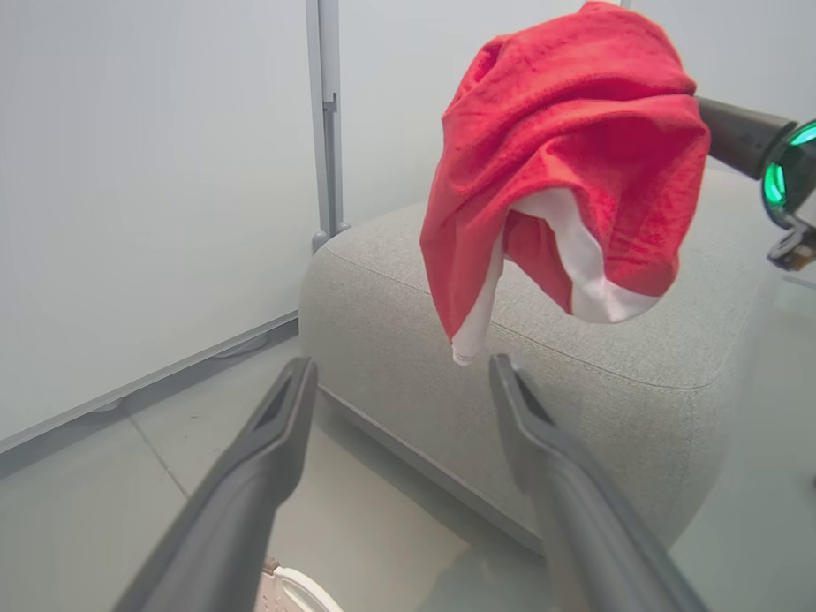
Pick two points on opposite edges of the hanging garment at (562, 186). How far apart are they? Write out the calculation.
Physical span ≈ 12.2 cm
Opposite edges: (520, 31), (600, 322)
Span in pixels = √((600 - 520)² + (322 - 31)²) = 302 px
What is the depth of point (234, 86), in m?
0.682
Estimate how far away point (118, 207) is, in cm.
61.7
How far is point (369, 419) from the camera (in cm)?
61.8
